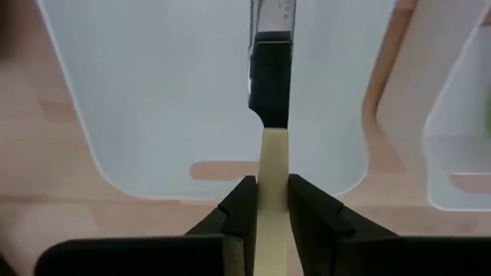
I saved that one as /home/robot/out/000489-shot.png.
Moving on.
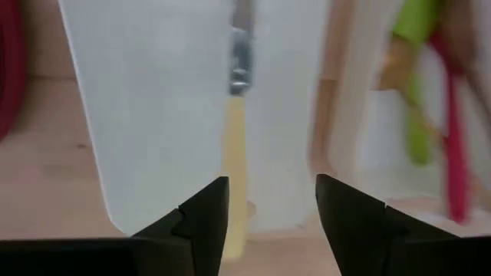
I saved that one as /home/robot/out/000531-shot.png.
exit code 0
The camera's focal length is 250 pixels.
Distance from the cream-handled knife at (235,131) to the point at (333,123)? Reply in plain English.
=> Somewhere around 0.096m.
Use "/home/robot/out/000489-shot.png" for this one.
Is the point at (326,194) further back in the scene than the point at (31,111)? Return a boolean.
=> False
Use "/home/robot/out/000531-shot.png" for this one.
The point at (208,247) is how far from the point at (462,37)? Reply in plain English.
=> ~0.228m
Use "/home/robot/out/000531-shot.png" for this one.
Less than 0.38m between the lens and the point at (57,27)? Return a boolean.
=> True
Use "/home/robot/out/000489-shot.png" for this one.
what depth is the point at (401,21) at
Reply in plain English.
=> About 0.167m from the camera.
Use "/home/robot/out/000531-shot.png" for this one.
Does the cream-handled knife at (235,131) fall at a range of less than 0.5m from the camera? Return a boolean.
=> True
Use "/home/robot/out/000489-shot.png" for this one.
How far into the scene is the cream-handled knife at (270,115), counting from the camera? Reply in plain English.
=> I'd estimate 0.101m.
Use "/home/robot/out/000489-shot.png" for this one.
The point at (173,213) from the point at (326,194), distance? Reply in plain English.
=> About 0.239m, straight-line.
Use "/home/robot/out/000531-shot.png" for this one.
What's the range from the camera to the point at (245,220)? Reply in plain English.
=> About 0.281m from the camera.
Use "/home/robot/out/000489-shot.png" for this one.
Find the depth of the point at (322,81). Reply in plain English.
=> The depth is 0.191m.
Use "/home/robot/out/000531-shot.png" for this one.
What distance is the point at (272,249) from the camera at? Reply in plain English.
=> 0.310m or so.
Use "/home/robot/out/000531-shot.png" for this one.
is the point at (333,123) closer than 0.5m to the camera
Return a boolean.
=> True
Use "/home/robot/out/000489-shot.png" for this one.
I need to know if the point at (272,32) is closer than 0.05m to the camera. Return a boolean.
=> False
